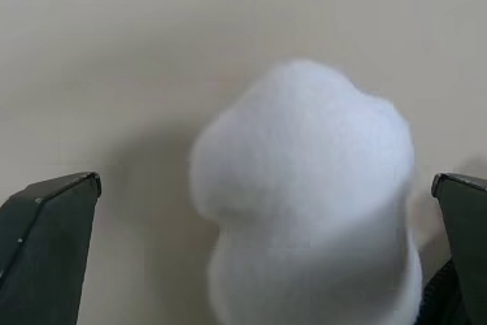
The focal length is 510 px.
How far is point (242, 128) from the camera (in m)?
0.095
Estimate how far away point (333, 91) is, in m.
0.094
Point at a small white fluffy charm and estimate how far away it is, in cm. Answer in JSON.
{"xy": [313, 211], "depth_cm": 8.8}
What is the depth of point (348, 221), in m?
0.088
